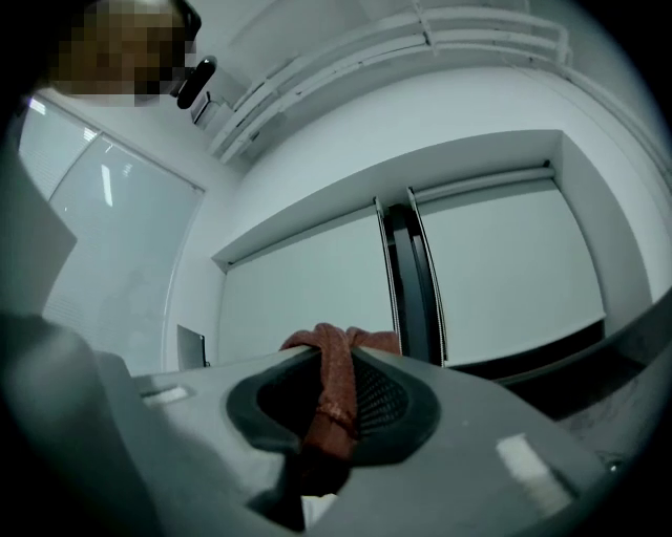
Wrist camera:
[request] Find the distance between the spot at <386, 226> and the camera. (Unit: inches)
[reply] 26.1 in.
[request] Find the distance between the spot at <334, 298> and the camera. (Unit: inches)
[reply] 24.2 in.
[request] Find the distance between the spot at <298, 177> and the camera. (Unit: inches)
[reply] 30.1 in.
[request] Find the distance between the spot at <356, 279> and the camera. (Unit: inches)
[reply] 23.3 in.
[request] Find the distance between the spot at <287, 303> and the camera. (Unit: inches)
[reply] 28.9 in.
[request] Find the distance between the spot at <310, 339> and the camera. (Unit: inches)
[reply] 4.1 in.
